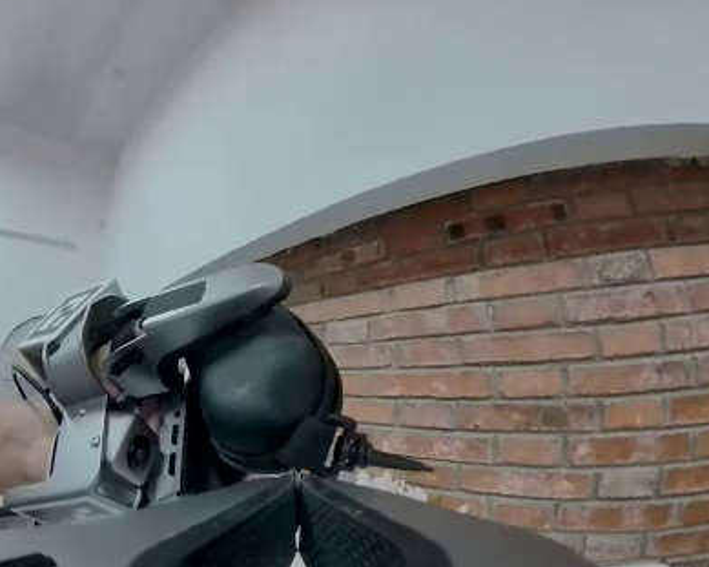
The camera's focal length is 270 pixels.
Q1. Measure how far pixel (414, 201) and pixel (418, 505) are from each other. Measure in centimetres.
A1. That's roughly 53.9 centimetres.

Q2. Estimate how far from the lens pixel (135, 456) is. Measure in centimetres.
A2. That's 8.4 centimetres.

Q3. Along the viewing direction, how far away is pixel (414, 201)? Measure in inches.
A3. Somewhere near 21.6 inches.

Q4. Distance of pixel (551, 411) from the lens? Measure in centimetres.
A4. That's 39.2 centimetres.

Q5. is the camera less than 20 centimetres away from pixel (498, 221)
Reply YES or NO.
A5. NO

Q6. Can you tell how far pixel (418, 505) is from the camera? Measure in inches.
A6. The camera is 2.8 inches from pixel (418, 505).

